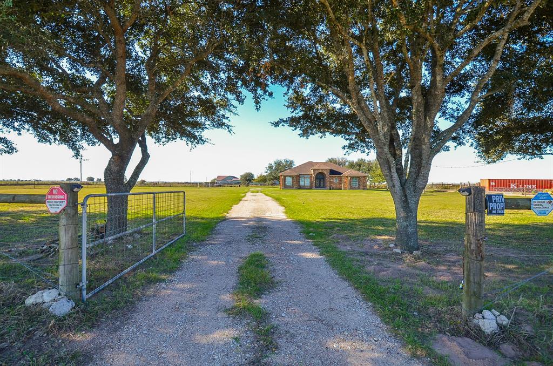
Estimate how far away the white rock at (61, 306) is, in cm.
293.0
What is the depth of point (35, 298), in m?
3.02
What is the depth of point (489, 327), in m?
2.62
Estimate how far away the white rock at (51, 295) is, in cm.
306.1
